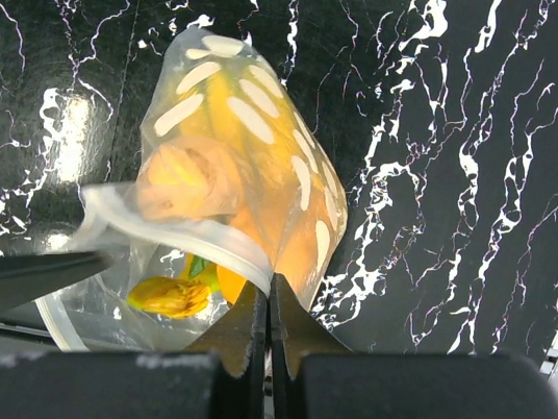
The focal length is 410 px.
Operator: If you measured straight from the spot at pixel (x=525, y=95) to the spot at pixel (x=373, y=211) with a ruler, what would you get in inches? Just the number.
Robot: 7.2
Operator: camera to the spot at pixel (x=362, y=149) distance pls
(in inches) Just the number.
Robot: 15.4
Operator: Tell me if the spot at pixel (x=525, y=95) is nearer to the camera than 33 inches. Write 1 for yes and 0 for no.
Robot: 1
